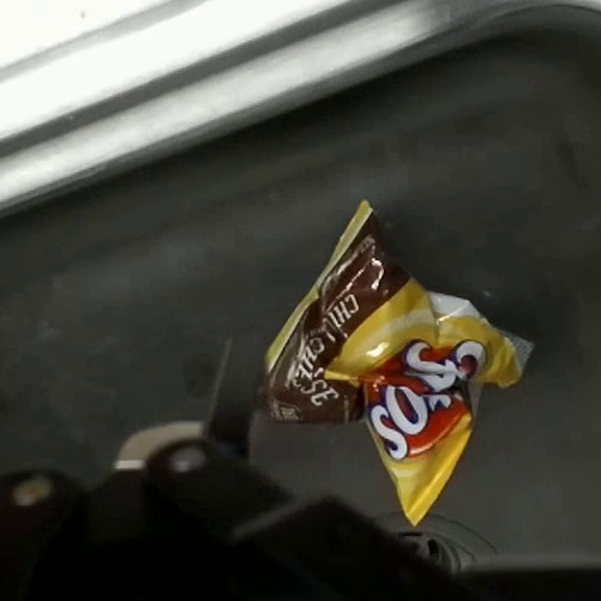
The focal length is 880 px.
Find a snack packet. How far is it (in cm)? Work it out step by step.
Pixel: (386, 350)
Edge pixels: (304, 300), (472, 424)
Size in pixels = √((472 − 304)² + (424 − 300)²) = 209 px
Real size ≈ 9.7 cm
Depth = focal length × real size / size in pixels = 880 × 9.7 / 209 = 40.8 cm
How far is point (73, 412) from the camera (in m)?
0.451
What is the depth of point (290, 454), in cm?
45.6
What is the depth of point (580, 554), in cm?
44.3
